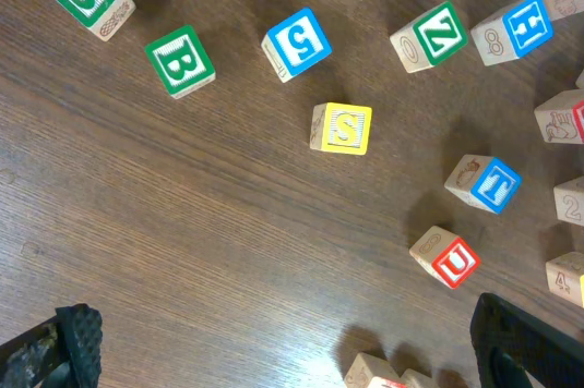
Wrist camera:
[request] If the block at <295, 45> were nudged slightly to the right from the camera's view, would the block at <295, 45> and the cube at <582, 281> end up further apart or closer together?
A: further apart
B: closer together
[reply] B
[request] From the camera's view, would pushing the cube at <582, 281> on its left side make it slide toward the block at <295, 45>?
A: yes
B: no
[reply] B
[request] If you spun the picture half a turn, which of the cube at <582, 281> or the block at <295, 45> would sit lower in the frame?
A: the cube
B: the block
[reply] B
